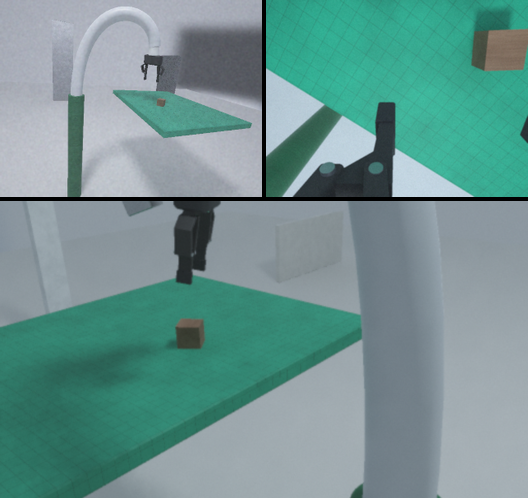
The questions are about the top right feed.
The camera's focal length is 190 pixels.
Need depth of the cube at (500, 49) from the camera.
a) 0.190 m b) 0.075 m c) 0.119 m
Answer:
a
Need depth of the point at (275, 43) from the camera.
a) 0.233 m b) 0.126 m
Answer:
a
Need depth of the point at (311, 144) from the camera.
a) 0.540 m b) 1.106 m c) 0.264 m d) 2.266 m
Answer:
a
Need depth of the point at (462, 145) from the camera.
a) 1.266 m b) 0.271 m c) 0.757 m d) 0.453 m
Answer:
b
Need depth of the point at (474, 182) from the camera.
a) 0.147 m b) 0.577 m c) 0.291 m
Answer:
c
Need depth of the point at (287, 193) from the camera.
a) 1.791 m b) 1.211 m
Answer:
b
